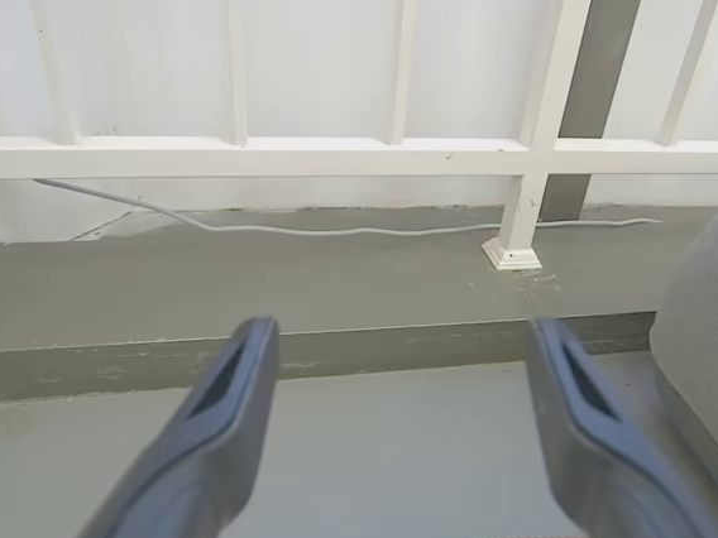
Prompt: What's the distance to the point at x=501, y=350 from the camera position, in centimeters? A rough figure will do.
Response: 82 centimeters

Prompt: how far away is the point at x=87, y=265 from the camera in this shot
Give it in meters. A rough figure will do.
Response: 0.85 meters

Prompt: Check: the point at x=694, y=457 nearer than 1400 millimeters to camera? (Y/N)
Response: Y

